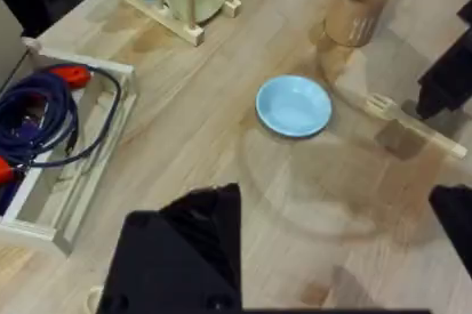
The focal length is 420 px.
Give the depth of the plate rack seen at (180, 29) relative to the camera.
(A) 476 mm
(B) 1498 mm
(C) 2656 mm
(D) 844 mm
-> A
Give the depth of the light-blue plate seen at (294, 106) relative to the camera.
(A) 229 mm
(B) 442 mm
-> B
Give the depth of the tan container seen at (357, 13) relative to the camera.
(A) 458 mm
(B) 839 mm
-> A
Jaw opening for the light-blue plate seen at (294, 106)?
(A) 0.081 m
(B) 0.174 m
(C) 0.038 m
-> A
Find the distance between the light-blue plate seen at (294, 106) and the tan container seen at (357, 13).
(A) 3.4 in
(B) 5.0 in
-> B
